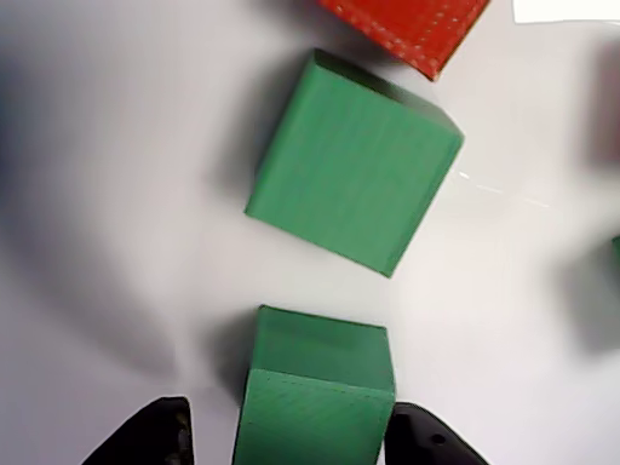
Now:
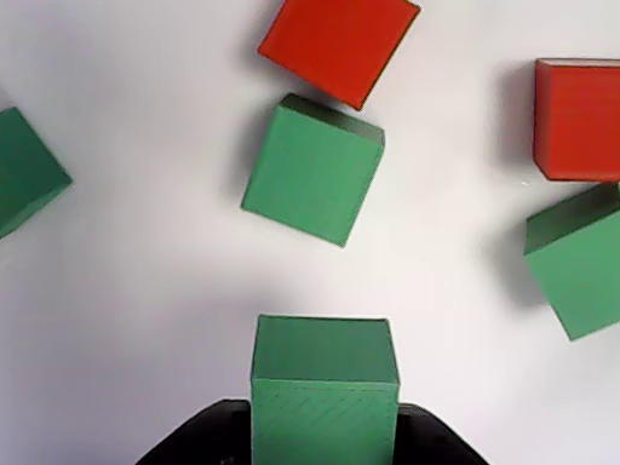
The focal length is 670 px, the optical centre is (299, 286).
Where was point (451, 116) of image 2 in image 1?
[532, 103]
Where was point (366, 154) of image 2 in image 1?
[438, 145]
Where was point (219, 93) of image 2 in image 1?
[217, 48]
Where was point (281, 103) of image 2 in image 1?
[315, 61]
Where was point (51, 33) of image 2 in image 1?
out of view
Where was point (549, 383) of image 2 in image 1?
[608, 439]
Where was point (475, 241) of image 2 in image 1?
[547, 268]
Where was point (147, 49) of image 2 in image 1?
out of view
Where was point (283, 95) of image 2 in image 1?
[311, 53]
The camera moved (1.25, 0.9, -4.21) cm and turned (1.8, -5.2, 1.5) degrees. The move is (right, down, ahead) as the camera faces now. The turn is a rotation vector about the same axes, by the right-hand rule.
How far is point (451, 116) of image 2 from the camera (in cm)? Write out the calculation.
Same point in image 1: (532, 103)
Lens distortion: too large to triangulate
Depth by eye ≈ 13.5 cm
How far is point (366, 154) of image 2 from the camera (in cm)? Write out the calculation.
Same point in image 1: (438, 145)
Lens distortion: too large to triangulate
Depth by eye ≈ 12.1 cm
